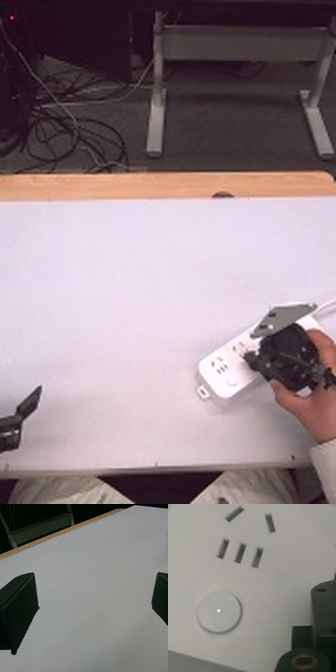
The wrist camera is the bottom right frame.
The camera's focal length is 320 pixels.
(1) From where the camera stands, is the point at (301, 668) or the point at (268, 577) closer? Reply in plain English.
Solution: Looks like the point at (301, 668).
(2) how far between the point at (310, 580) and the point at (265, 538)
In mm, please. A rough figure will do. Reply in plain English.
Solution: Best guess: 23 mm.
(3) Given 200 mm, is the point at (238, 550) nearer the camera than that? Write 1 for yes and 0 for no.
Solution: 1
